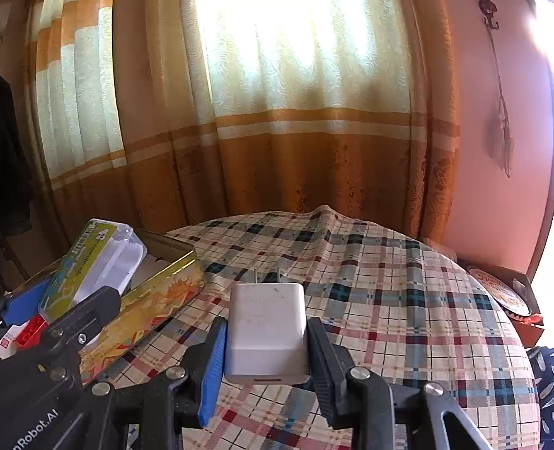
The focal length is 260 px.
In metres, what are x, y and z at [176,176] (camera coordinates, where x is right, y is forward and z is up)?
(-0.320, 0.771, 0.164)

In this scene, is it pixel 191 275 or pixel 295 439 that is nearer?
pixel 295 439

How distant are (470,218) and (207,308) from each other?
78.6 cm

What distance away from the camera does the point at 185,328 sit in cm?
22.7

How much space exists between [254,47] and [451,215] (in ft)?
2.42

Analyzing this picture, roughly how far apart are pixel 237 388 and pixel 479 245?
85.2 centimetres

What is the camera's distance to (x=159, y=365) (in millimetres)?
183

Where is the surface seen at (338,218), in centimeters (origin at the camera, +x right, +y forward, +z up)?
(9.7, 39.6, 1.2)

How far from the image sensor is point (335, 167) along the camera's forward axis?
0.60 metres

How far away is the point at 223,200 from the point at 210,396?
713 mm

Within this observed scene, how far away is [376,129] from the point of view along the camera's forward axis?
0.58m

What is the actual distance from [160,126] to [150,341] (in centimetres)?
68.4

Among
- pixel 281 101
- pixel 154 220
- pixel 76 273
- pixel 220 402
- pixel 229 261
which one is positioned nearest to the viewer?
pixel 76 273

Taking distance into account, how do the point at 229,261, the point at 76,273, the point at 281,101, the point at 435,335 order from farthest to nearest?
the point at 281,101
the point at 229,261
the point at 435,335
the point at 76,273

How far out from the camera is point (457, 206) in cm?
63.4

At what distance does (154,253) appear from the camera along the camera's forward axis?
1.105 feet

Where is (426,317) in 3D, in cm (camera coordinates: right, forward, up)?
(14.4, 19.9, -8.2)

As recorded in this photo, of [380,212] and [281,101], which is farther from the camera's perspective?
[380,212]

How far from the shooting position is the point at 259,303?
11.4 centimetres

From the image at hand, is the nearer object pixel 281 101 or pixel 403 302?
pixel 403 302

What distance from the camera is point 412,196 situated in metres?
0.54

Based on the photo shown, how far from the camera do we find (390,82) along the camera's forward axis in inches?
19.69

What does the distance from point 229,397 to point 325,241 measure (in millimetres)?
235
